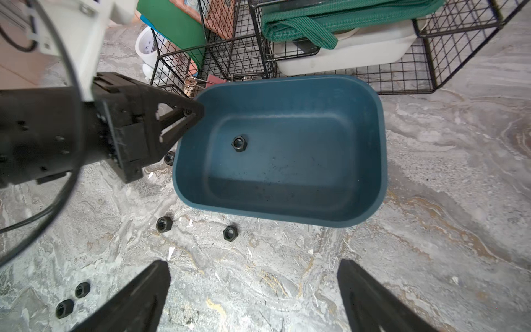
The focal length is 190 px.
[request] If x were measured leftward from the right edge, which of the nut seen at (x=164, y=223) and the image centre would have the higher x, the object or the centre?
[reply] the object
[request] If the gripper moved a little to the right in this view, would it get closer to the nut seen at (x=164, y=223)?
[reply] no
